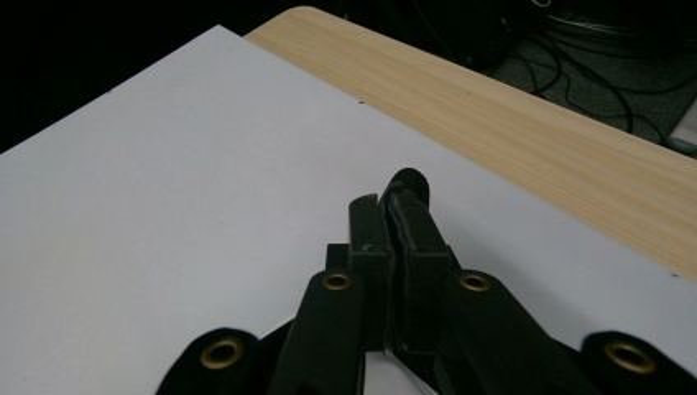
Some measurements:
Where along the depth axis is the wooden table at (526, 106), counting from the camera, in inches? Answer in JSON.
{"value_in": 10.4}
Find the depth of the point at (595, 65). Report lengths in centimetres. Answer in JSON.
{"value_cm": 119.4}
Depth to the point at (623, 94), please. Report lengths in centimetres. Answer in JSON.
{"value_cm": 110.6}
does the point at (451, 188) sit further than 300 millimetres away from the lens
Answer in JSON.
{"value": false}
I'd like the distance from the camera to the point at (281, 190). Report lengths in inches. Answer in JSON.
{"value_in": 8.8}
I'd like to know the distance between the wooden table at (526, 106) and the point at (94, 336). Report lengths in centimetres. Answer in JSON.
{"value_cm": 31.2}
